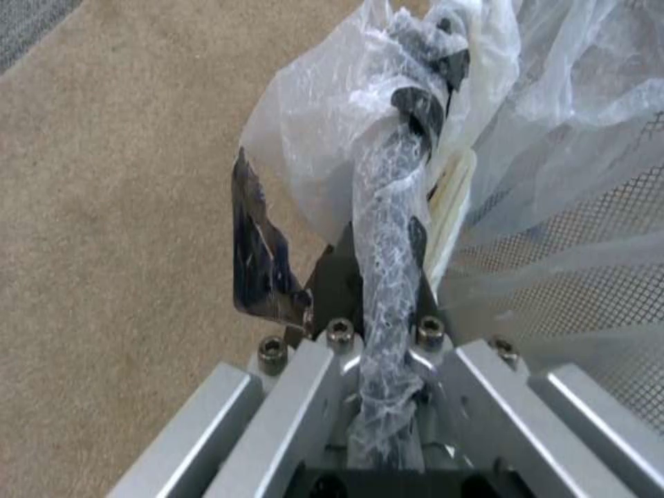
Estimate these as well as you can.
the surface at (610, 378) depth (from camera) = 19 cm.
the surface at (165, 155) camera range = 40 cm.
the surface at (497, 414) to the surface at (244, 67) straight line = 46 cm.
shallower of the surface at (26, 214) and the surface at (497, 414) = The surface at (497, 414).
Euclidean distance the surface at (26, 214) to the surface at (165, 155) = 14 cm.
